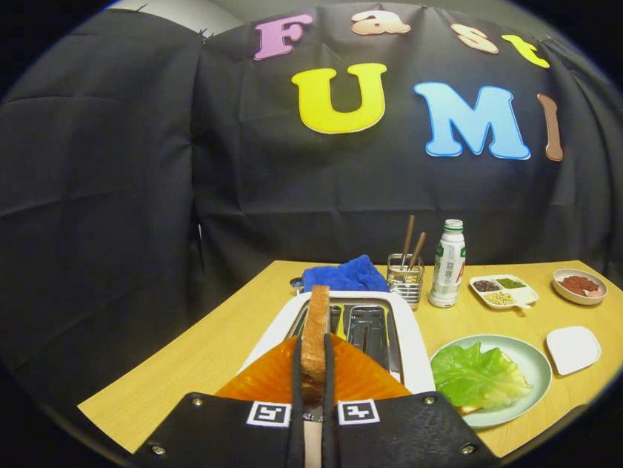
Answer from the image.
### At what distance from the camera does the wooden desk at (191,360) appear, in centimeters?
32.5 centimeters

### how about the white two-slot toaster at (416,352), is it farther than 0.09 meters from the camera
yes

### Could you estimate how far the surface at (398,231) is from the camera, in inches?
28.0 inches

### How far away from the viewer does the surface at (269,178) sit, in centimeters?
80.0 centimeters

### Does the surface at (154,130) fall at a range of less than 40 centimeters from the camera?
no

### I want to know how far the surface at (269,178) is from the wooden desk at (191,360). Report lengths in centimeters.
66.6 centimeters

